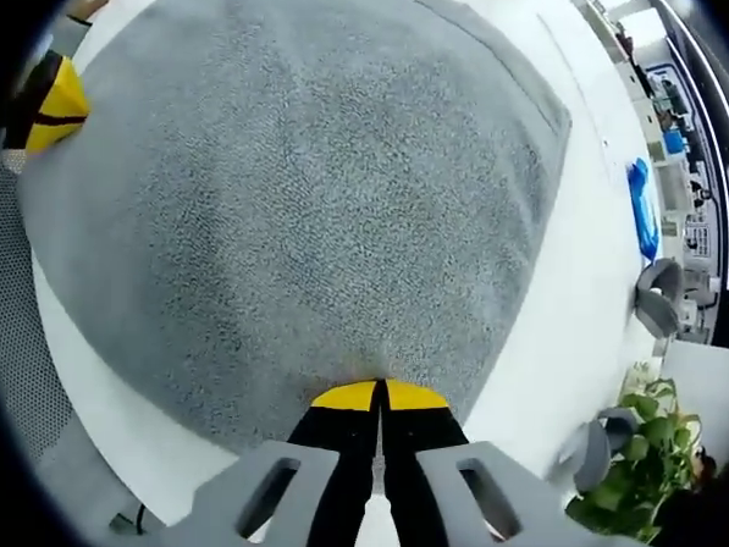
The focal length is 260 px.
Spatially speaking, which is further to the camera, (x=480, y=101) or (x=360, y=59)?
(x=480, y=101)

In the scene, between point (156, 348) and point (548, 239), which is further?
point (548, 239)

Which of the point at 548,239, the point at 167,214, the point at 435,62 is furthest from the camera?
the point at 548,239

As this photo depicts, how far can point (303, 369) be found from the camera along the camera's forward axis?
10.8 cm

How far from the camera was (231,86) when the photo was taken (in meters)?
0.09

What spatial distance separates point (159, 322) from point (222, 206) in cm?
6.0

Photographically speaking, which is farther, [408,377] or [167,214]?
[408,377]

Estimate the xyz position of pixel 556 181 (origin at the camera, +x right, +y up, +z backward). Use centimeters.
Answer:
(15.1, 7.2, -15.4)

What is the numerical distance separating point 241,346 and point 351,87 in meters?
0.13

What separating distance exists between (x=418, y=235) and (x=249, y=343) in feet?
0.29

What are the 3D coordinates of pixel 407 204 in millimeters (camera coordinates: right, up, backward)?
(20, 32, -115)

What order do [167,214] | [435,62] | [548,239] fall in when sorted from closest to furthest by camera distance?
[167,214]
[435,62]
[548,239]

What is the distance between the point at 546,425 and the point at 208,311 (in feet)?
0.98

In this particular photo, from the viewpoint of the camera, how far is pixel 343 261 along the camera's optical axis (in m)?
0.11

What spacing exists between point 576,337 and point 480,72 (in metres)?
0.24

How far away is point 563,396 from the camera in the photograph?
7.20 inches

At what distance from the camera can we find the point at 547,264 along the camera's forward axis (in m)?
0.15

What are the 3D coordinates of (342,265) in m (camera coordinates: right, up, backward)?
(-0.009, 0.003, -0.107)

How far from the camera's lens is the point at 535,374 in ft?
0.52

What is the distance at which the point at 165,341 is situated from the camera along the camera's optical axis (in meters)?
0.09

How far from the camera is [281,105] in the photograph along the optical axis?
0.10 metres

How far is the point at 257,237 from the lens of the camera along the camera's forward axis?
0.323 ft

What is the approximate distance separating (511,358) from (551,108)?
0.22 metres
